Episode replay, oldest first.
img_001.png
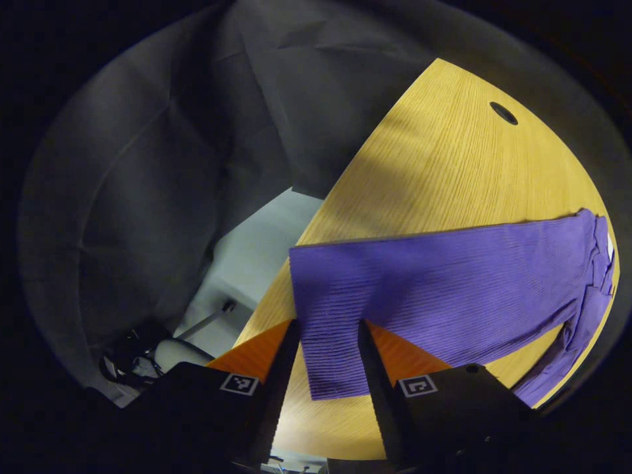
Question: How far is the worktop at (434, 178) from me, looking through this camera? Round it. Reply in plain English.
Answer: Depth: 15 centimetres.

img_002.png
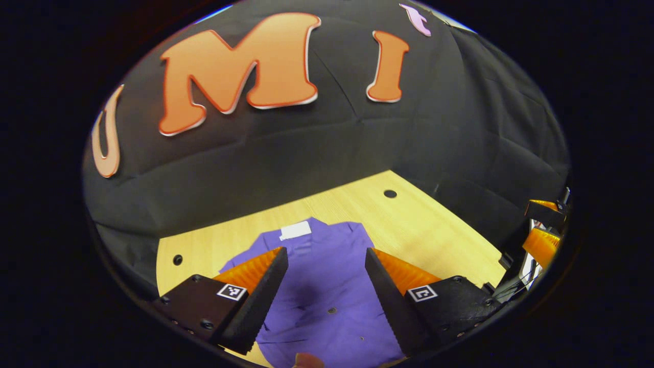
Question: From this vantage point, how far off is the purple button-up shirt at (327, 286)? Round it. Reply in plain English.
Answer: 30 centimetres or so.

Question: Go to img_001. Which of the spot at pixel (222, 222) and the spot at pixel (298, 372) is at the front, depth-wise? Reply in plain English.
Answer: The spot at pixel (298, 372), I think.

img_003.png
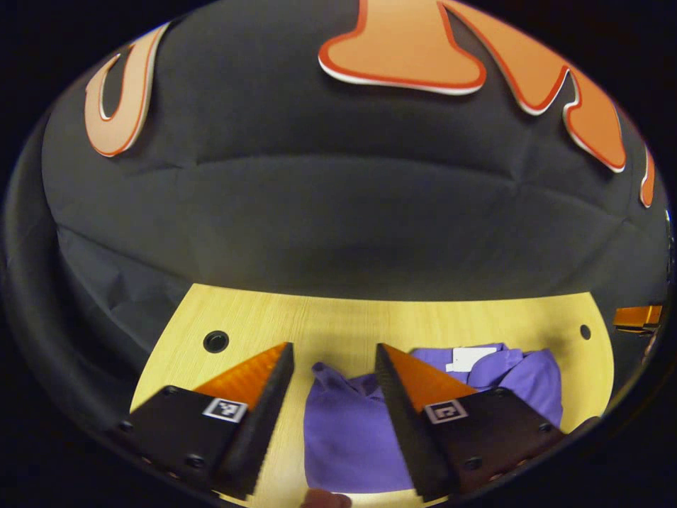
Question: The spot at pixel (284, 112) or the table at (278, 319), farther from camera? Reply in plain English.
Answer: That's the table at (278, 319).

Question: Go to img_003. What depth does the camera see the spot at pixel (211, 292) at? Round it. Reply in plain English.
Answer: It's about 44 centimetres away.

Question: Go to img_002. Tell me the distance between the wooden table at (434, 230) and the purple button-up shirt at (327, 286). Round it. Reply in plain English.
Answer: That's roughly 43 centimetres.

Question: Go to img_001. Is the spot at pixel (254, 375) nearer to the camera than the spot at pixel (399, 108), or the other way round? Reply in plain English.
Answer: the spot at pixel (254, 375)

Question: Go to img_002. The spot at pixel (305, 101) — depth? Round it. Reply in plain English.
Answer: About 33 centimetres.

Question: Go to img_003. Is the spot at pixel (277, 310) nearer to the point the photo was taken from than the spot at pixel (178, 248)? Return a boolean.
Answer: false

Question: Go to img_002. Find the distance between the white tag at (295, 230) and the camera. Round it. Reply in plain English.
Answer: I'd estimate 46 centimetres.

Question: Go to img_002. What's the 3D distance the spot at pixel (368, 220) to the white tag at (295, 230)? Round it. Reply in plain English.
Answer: Roughly 24 centimetres in a straight line.

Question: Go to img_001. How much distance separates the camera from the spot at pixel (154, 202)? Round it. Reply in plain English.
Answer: Looks like 43 centimetres.

